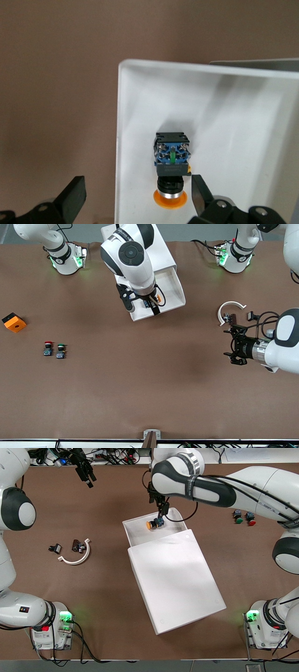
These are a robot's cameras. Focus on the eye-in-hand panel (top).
(1) How far must I translate sideways so my jaws align with the yellow button seen at (172, 166)?
Solution: right by 3.4 centimeters
(2) From the fingertips, how far forward (along the gripper axis) is the yellow button seen at (172, 166)?
Solution: 2.6 centimeters
